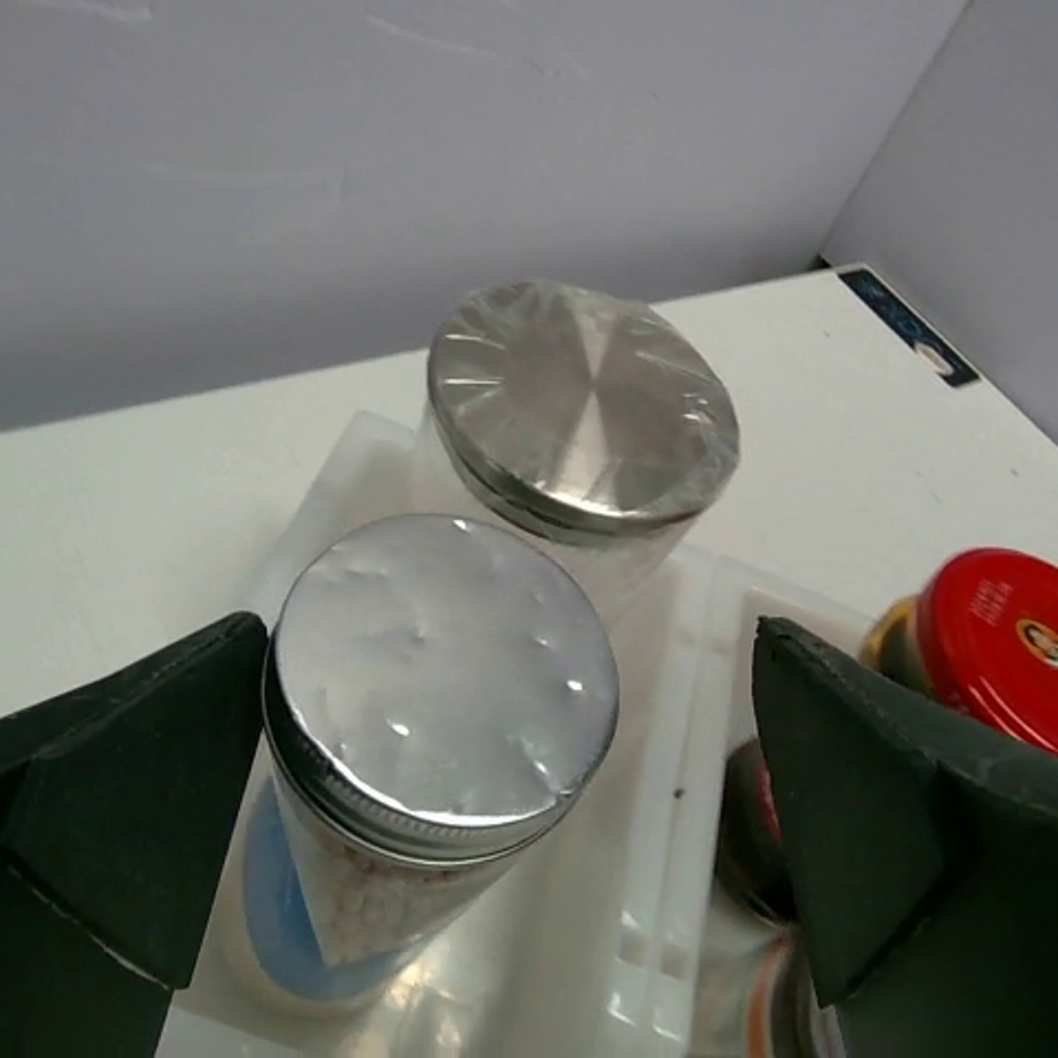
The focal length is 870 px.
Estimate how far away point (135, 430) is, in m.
0.333
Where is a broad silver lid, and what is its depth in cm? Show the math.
Location: (578, 406)
Edges: (429, 372), (737, 449)
Apparent span = √((737 - 429)² + (449 - 372)²) = 317 px
Physical span ≈ 6.4 cm
Distance from the camera = focal length · physical span / apparent span = 870 · 6.4 / 317 = 17.6 cm
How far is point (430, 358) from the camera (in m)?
0.172
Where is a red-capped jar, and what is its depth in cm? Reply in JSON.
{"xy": [1008, 640], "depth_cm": 19.5}
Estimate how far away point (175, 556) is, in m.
0.304
